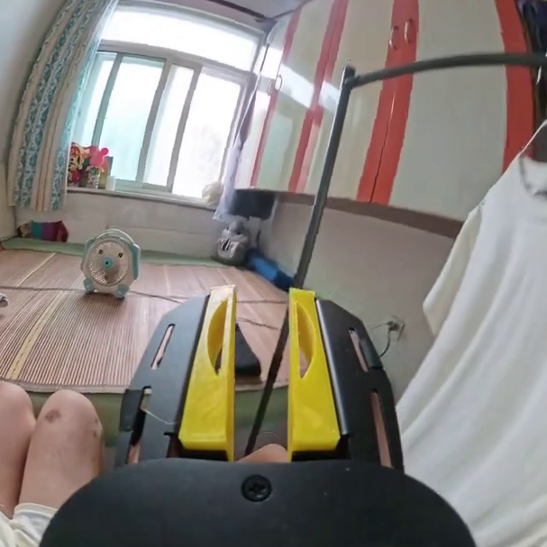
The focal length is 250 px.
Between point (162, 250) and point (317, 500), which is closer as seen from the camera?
point (317, 500)

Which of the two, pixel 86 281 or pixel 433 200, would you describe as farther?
pixel 86 281

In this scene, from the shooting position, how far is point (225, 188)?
2160 mm

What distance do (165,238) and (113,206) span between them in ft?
1.936

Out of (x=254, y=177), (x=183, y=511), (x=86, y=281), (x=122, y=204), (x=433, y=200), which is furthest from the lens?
(x=122, y=204)

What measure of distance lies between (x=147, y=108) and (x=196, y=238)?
4.805ft

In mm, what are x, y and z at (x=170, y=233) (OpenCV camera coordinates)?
(-996, -398, 2334)

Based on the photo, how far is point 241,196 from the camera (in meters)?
2.232

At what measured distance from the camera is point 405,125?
737 millimetres

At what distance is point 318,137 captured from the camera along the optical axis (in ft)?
3.824

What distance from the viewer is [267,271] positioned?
7.010 ft

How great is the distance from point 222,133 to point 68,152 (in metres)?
1.591

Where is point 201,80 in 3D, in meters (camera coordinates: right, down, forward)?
(-0.751, -2.091, 2.230)

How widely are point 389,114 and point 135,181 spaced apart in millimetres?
2366

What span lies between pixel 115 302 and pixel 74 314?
24.6 cm

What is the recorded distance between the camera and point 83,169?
1.873 metres

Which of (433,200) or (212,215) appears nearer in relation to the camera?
(433,200)

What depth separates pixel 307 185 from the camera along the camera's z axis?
3.956 feet

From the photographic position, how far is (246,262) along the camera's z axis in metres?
2.424

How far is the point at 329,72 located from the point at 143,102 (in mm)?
1957

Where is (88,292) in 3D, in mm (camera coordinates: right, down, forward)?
(-1012, 84, 1163)

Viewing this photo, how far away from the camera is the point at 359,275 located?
1.580 metres

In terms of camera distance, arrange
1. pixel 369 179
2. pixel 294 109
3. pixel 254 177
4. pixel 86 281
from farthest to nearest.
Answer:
pixel 254 177 → pixel 294 109 → pixel 86 281 → pixel 369 179
